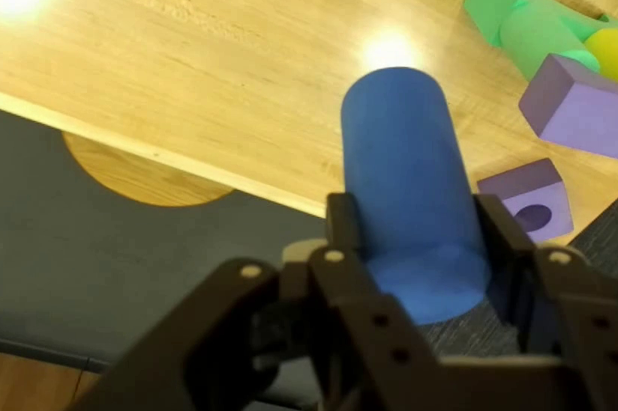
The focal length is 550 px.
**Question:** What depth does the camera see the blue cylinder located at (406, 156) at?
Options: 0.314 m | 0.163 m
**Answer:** 0.163 m

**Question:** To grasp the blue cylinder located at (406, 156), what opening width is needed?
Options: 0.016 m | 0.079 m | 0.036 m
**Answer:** 0.036 m

